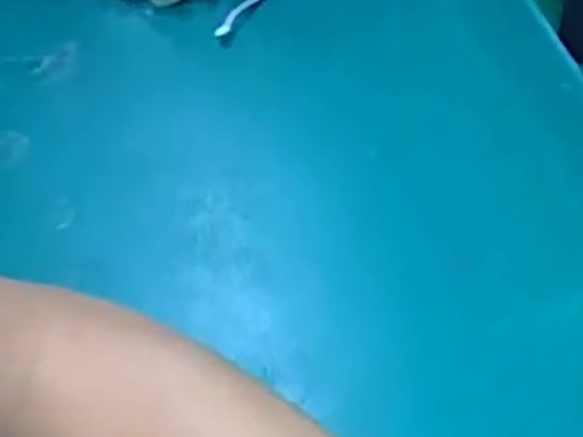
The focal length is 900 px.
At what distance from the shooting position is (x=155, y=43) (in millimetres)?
538

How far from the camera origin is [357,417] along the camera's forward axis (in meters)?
0.380

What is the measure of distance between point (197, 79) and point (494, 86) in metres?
0.167

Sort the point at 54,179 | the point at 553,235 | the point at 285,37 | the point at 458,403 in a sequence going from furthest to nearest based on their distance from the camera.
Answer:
the point at 285,37 → the point at 54,179 → the point at 553,235 → the point at 458,403

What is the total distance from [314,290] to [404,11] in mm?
219

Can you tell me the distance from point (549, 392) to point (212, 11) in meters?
0.305

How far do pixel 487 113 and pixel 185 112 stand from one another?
16.6 centimetres

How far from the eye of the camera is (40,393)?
11.61 inches

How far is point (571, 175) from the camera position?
0.450m

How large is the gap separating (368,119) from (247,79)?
73mm

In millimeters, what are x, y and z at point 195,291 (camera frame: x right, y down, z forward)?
(-43, 33, 416)

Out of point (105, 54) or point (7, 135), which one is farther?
point (105, 54)

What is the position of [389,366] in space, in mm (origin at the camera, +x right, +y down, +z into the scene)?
(43, 65, 391)

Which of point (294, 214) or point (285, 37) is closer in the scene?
point (294, 214)

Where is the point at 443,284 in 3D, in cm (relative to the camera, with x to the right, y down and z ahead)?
(7.1, 3.1, 41.4)

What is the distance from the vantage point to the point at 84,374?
0.983 ft

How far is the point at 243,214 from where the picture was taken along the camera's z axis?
0.442 metres

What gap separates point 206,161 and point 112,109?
7.3cm

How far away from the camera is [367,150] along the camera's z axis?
0.470 m

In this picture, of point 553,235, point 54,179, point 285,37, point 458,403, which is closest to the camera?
point 458,403

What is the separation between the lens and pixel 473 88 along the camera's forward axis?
50.7cm

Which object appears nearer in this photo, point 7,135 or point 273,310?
point 273,310

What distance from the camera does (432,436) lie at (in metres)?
0.374
